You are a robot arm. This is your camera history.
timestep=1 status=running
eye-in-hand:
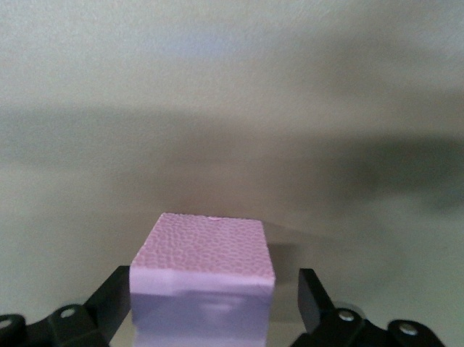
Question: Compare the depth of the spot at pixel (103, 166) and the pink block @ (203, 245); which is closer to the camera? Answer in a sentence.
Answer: Of the two, the spot at pixel (103, 166) and the pink block @ (203, 245), the one nearest the camera is the pink block @ (203, 245).

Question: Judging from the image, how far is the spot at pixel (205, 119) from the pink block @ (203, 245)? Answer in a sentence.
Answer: In the real scene, the spot at pixel (205, 119) and the pink block @ (203, 245) are separated by 0.065 m, point to point.

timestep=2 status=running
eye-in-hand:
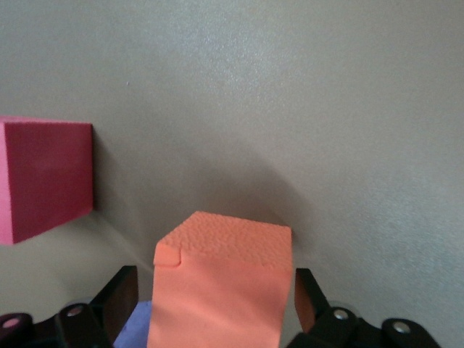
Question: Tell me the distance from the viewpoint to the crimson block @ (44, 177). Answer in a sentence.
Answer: The depth of the crimson block @ (44, 177) is 0.148 m.

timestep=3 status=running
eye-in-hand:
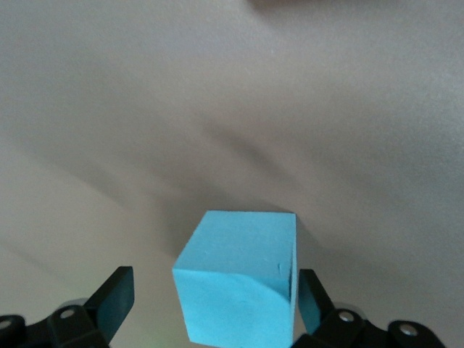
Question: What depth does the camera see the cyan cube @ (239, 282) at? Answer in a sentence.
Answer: In this image, the depth of the cyan cube @ (239, 282) is roughly 0.139 m.

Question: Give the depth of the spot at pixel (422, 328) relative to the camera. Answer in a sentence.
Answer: As far as I can tell, the spot at pixel (422, 328) is 0.095 m from the camera.

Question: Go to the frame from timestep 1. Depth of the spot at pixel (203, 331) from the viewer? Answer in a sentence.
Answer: The spot at pixel (203, 331) sits 0.118 m from the camera.

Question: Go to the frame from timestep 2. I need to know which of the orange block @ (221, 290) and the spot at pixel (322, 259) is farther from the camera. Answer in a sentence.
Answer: Between the orange block @ (221, 290) and the spot at pixel (322, 259), the greater distance from the camera belongs to the spot at pixel (322, 259).

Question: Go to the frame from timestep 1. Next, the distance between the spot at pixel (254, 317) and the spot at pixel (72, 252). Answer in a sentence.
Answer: The Euclidean distance from the spot at pixel (254, 317) to the spot at pixel (72, 252) measures 0.128 m.

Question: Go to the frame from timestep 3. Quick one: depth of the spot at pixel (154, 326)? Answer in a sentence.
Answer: The estimated depth of the spot at pixel (154, 326) from the camera is 0.267 m.

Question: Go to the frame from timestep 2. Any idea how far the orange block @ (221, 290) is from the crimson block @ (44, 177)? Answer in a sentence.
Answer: The estimated distance from the crimson block @ (44, 177) to the orange block @ (221, 290) is 0.110 m.

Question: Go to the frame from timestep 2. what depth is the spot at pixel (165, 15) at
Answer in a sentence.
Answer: Seen from the camera, the spot at pixel (165, 15) lies at a depth of 0.161 m.

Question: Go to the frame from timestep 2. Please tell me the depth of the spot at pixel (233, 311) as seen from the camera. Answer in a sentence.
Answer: The spot at pixel (233, 311) sits 0.119 m from the camera.

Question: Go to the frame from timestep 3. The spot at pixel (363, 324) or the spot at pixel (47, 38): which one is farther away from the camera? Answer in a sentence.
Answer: From the camera's viewpoint, the farther of the spot at pixel (363, 324) and the spot at pixel (47, 38) is the spot at pixel (47, 38).

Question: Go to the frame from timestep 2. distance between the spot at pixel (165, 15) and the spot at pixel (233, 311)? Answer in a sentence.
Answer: The spot at pixel (165, 15) and the spot at pixel (233, 311) are 0.161 m apart.

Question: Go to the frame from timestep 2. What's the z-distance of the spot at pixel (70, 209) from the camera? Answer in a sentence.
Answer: The spot at pixel (70, 209) appears at a camera distance of 0.170 m.

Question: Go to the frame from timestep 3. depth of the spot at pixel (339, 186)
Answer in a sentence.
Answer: Relative to the camera, the spot at pixel (339, 186) sits at a depth of 0.166 m.

